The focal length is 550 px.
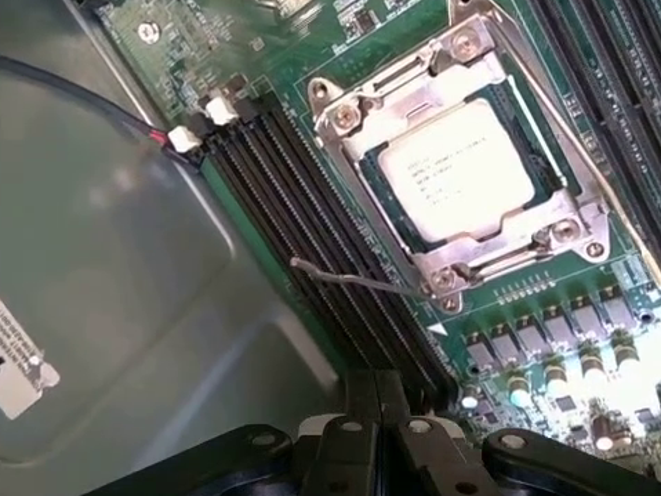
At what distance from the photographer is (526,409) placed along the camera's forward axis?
0.23 m

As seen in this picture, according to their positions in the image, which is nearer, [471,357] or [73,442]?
[73,442]

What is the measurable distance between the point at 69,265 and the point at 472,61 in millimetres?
138

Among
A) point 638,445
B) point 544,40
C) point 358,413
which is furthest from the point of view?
point 638,445

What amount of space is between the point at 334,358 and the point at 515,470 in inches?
5.99

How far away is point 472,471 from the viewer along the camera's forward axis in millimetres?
90

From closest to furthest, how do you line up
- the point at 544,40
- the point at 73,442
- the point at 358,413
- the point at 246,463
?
the point at 246,463 → the point at 358,413 → the point at 73,442 → the point at 544,40

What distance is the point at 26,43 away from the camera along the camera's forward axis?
0.586 feet

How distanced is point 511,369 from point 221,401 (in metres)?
0.11

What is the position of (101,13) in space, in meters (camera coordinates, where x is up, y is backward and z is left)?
(0.091, -0.206, 0.089)

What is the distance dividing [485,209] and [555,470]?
4.20 inches

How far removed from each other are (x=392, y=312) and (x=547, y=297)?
6.0 cm

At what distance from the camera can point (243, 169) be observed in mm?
214

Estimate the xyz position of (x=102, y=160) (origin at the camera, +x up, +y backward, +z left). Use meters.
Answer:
(0.030, -0.187, 0.079)

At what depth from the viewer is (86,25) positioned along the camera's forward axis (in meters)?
0.20

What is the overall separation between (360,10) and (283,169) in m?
0.06

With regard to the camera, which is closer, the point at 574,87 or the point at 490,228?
the point at 574,87

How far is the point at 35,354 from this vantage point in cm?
14.2

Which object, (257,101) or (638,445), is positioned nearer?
(257,101)

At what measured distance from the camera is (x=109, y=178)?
0.611 feet

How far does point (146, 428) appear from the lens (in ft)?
0.53

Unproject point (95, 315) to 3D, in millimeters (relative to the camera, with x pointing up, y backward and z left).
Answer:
(-20, -161, 70)

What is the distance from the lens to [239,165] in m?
0.21
